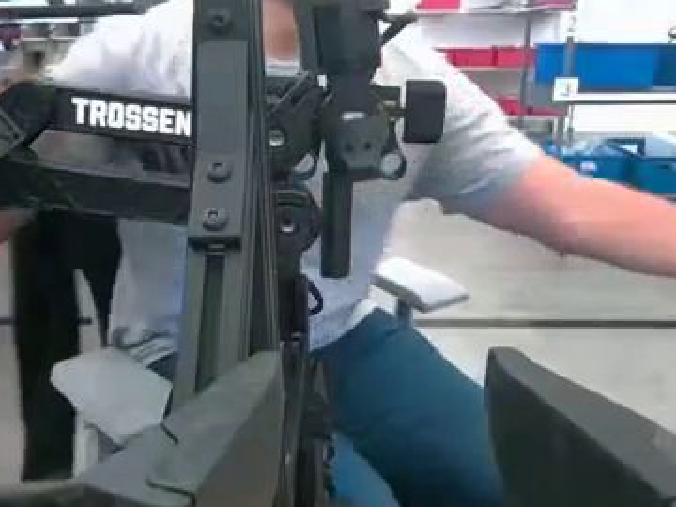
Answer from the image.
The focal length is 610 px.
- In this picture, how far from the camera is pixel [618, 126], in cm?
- 267.3 cm.
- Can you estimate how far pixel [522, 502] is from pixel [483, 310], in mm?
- 1746 mm.
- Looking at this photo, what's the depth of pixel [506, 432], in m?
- 0.096 m.
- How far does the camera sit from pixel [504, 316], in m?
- 1.744 m.
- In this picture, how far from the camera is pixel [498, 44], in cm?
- 287.0 cm.
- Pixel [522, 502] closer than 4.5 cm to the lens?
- Nope.
